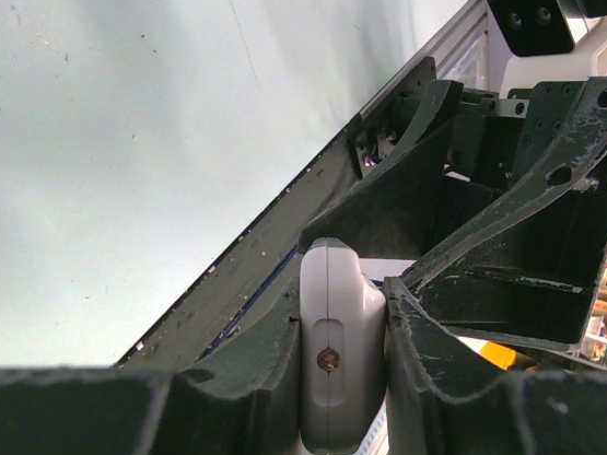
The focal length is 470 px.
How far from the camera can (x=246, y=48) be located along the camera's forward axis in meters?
0.362

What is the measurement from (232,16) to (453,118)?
0.193m

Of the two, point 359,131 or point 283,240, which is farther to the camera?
point 359,131

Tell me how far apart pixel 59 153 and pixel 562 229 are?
0.855ft

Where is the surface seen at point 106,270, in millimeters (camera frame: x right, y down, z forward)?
(-125, 28, 316)

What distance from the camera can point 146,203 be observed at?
1.073 feet

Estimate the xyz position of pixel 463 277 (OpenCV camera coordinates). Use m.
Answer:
(0.058, 0.018, 0.166)

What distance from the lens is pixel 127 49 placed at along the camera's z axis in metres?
0.292

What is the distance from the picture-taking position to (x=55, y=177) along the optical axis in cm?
27.8

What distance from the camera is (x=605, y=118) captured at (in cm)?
15.5

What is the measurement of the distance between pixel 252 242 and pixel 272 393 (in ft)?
1.134

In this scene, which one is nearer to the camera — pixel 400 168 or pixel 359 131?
pixel 400 168

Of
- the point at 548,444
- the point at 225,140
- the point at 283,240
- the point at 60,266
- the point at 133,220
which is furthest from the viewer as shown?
the point at 283,240

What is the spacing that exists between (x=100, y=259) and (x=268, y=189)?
15.4 cm

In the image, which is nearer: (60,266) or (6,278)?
(6,278)

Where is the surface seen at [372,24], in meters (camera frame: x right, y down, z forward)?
(0.072, -0.211, 0.482)

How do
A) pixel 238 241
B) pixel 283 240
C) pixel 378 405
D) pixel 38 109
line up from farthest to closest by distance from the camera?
pixel 283 240 > pixel 238 241 > pixel 38 109 > pixel 378 405

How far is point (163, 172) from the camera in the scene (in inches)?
13.04

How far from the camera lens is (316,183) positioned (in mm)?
468

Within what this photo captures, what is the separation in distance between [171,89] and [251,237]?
14.3 cm

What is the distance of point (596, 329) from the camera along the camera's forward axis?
363.3cm

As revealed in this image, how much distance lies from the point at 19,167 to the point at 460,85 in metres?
0.236

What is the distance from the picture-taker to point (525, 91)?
0.740 ft
